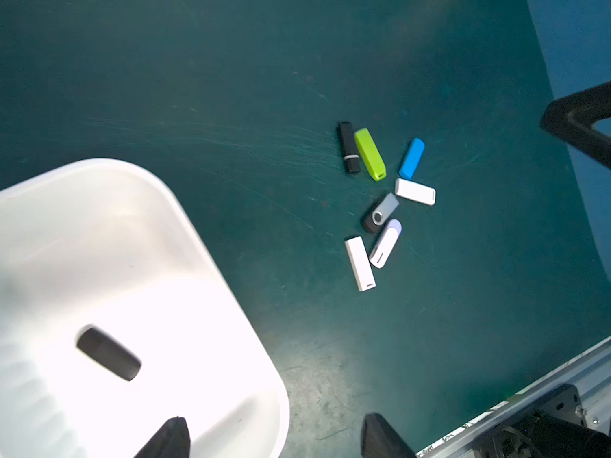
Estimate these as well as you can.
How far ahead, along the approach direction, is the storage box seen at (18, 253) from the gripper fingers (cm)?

13 cm

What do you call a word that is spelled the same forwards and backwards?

A palindrome

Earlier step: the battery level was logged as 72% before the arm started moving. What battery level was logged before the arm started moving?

The battery level was logged as 72%.

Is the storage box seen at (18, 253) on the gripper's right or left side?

left

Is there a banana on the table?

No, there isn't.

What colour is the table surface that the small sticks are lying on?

The table surface is dark green.

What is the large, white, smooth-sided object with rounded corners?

A plastic tray or bin

